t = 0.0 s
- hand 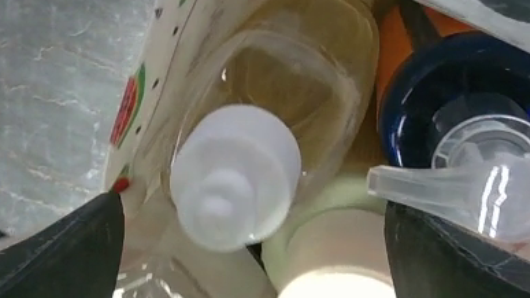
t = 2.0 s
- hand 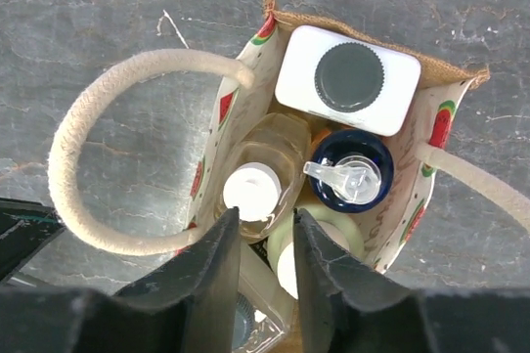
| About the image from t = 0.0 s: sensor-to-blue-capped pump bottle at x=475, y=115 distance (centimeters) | 13.7 |
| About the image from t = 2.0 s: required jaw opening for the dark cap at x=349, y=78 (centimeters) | 3.4 |
